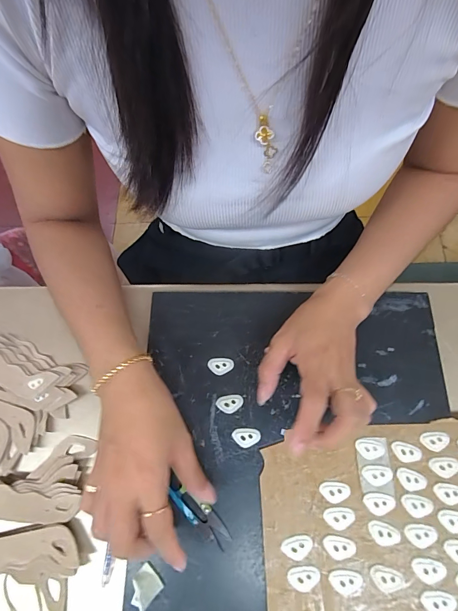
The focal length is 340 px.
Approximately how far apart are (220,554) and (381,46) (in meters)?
0.39

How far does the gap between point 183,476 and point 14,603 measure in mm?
203

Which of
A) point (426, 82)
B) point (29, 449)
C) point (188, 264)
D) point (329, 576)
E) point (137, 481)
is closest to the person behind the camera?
point (426, 82)

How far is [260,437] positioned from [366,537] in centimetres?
11.8

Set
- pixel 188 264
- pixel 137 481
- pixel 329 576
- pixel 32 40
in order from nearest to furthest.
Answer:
1. pixel 32 40
2. pixel 137 481
3. pixel 329 576
4. pixel 188 264

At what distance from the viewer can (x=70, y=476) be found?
33.4 cm

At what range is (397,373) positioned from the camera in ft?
1.13

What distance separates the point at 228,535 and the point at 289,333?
0.607ft

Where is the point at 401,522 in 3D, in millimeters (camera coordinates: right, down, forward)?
(148, 186, 292)

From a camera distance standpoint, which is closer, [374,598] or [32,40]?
[32,40]

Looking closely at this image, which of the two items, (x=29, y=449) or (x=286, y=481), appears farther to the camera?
(x=29, y=449)

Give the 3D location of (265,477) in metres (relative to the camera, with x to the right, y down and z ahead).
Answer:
(0.034, 0.158, 0.314)

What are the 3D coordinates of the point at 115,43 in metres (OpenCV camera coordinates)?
(-0.058, -0.133, 0.174)

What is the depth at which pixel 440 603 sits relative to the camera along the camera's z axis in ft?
0.88

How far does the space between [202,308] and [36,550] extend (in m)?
0.27

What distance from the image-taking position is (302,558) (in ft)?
0.93

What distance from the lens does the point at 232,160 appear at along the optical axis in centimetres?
24.7

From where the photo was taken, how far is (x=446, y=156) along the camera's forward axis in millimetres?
321

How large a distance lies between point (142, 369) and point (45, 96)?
20.9 cm

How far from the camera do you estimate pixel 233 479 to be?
0.32m

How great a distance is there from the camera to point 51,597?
1.016 feet

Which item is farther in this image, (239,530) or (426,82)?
(239,530)

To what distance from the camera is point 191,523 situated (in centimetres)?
30.3
